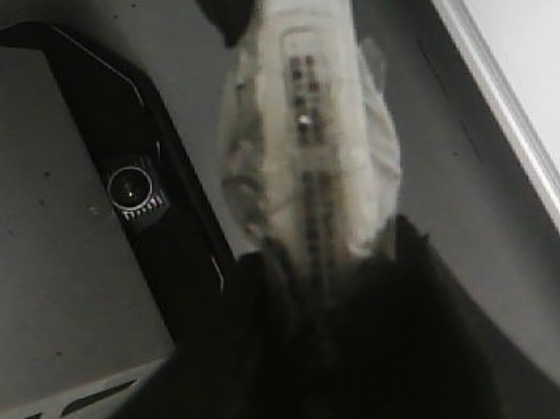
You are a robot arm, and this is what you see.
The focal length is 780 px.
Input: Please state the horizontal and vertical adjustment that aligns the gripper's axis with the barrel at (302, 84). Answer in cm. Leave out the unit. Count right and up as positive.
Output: -0.7, 3.2
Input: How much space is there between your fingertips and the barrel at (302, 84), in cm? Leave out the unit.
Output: 3.4
